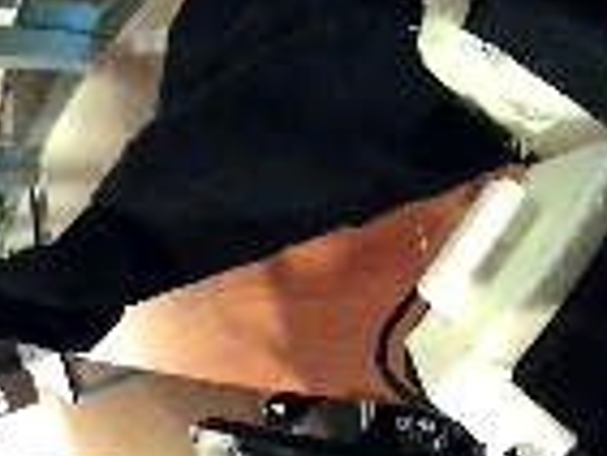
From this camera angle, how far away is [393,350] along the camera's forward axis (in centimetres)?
25.2

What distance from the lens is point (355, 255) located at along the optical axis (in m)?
0.275

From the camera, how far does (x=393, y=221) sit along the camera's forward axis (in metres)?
0.255

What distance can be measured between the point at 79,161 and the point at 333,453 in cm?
73.8

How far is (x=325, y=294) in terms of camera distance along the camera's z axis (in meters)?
0.292

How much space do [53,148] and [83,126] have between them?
0.803 ft

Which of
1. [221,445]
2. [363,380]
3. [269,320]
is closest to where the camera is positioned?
[363,380]

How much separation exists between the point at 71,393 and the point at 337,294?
121.1 centimetres

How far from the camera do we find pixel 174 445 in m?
1.888

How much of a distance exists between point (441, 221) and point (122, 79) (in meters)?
0.551

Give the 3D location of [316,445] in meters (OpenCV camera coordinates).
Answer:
(0.017, 0.297, 0.382)

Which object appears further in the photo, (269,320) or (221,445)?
(221,445)

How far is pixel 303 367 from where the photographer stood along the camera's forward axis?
12.03 inches

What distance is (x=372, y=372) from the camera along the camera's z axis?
0.859 feet

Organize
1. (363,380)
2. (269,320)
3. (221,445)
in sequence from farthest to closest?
1. (221,445)
2. (269,320)
3. (363,380)

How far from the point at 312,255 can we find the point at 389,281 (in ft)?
0.254

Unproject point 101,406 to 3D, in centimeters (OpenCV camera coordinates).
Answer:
(-217.3, 170.7, 271.1)

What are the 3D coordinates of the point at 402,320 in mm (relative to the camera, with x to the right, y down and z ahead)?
(81, 72, 249)

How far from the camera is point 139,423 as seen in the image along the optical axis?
2.180 meters

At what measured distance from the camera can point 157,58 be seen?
0.447 m

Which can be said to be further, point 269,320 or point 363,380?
point 269,320

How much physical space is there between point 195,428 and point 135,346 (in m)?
0.189
